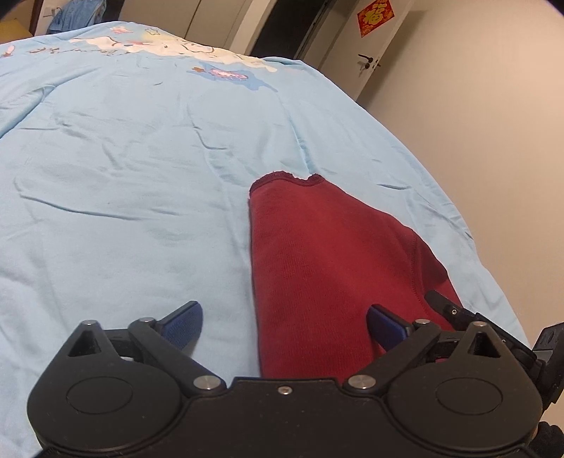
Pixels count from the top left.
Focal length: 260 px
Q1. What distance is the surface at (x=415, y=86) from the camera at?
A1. Maybe 175.1 centimetres.

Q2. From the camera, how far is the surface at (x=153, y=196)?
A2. It's 19.4 centimetres away.

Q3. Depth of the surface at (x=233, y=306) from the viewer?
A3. About 16.0 centimetres.

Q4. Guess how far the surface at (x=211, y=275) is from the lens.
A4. Maybe 16.8 centimetres.

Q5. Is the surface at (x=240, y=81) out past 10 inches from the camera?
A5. Yes

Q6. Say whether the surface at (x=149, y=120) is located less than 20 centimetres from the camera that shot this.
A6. No

